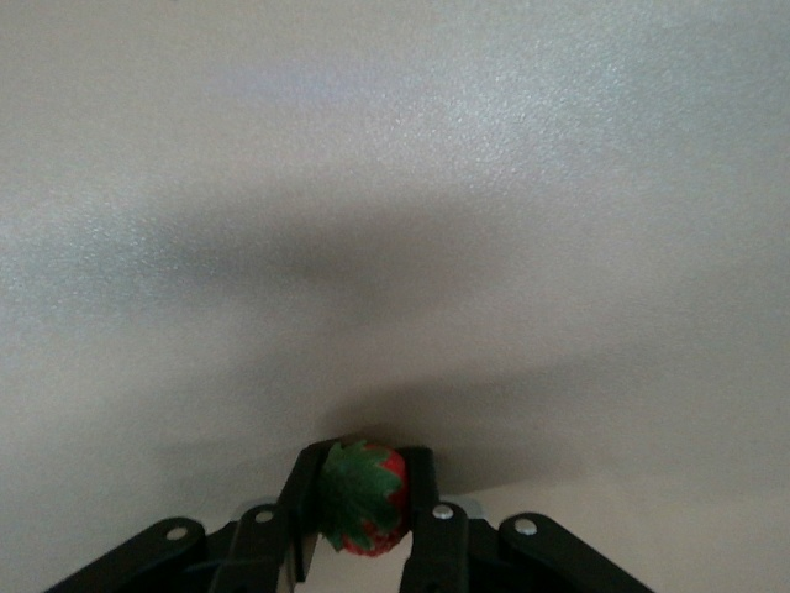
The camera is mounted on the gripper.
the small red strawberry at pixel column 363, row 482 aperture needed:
25 millimetres.
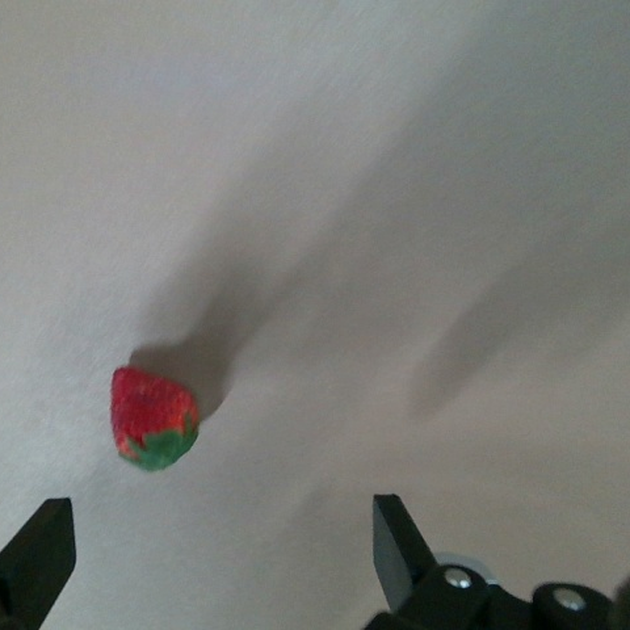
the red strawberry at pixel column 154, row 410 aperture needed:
31 millimetres.
